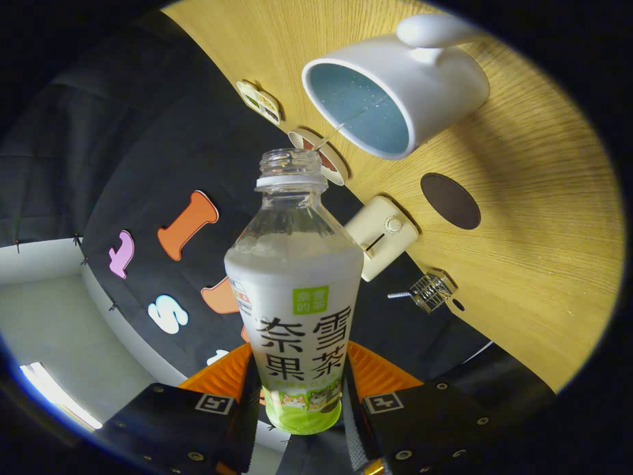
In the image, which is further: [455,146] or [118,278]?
[118,278]

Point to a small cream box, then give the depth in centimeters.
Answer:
[380, 235], 38.7 centimeters

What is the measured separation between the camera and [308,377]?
87 millimetres

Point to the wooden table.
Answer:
(541,220)

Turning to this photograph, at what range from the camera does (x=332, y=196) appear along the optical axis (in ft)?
2.128

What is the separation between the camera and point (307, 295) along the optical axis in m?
0.074

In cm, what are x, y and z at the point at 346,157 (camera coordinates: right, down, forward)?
(5.8, -17.2, 39.6)

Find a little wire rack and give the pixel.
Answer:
[432, 289]

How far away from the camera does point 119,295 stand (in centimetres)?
79.5

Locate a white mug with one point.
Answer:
(398, 90)

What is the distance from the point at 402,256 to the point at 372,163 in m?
0.418

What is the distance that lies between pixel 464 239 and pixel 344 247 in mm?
269

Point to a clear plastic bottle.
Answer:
(295, 288)

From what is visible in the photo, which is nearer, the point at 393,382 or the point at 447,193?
the point at 393,382

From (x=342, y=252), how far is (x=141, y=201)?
98.0 centimetres

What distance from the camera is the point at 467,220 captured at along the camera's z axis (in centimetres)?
22.3

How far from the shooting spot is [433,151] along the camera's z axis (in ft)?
0.600

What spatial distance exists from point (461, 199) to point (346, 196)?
45.4 centimetres

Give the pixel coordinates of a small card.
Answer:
[259,102]

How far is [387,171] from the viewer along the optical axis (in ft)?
1.025

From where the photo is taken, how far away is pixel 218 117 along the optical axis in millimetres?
641

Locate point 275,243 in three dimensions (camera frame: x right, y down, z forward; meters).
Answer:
(-0.014, 0.002, 0.078)

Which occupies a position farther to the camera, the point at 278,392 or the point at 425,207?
the point at 425,207
